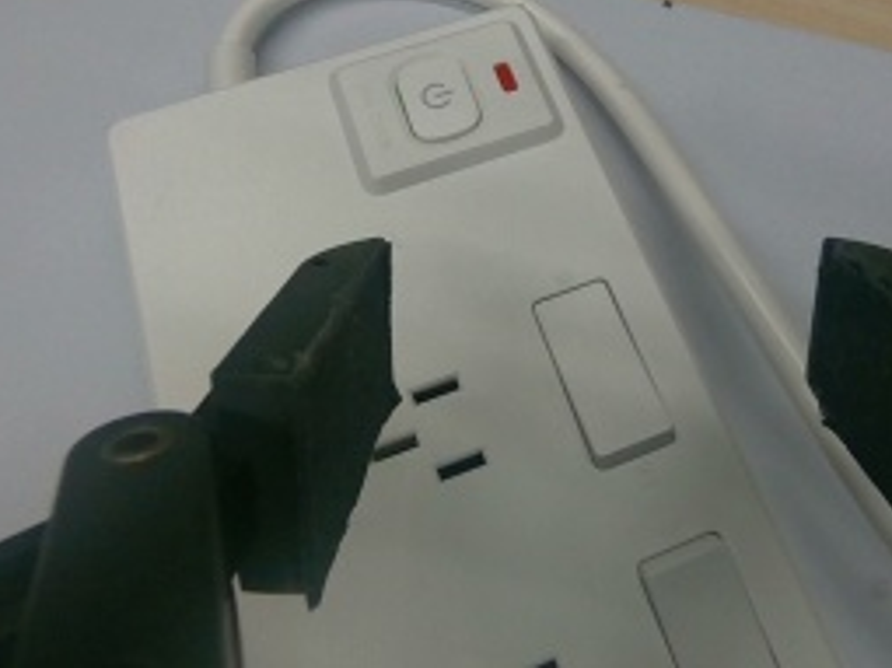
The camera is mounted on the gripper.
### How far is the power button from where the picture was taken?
About 143 millimetres

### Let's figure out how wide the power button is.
About 13 millimetres

